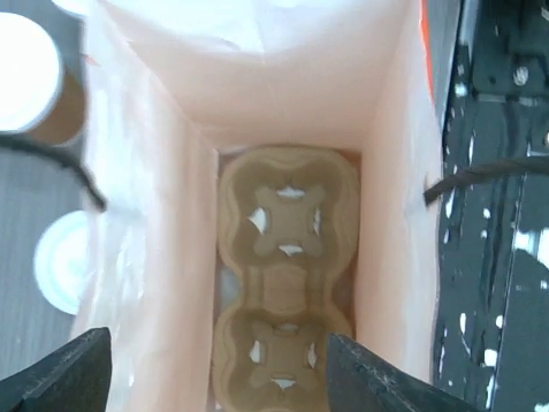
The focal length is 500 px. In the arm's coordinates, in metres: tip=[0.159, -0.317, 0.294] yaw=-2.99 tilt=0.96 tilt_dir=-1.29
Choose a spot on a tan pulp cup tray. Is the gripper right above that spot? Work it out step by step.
Tan pulp cup tray: pixel (287, 306)
Spot straight below the gripper: (278, 323)
Gap right in the image ≈ 0.007 m
Gap up in the image ≈ 0.014 m
Image right, in the arm's axes = (cos(yaw), sin(yaw)) = (cos(-2.99), sin(-2.99)) = (-0.989, -0.151)
Image up, in the arm's axes = (-sin(yaw), cos(yaw)) = (0.151, -0.989)
Move = gap right × image right + gap up × image up = 0.007 × (-0.989, -0.151) + 0.014 × (0.151, -0.989) = (-0.005, -0.015) m
Target = tip + move = (0.159, -0.317) + (-0.005, -0.015) = (0.154, -0.332) m
Distance to move = √((-0.005)² + (-0.015)²) = 0.016 m
Lined up (within 0.02 m)? 0.016 < 0.02, so yes
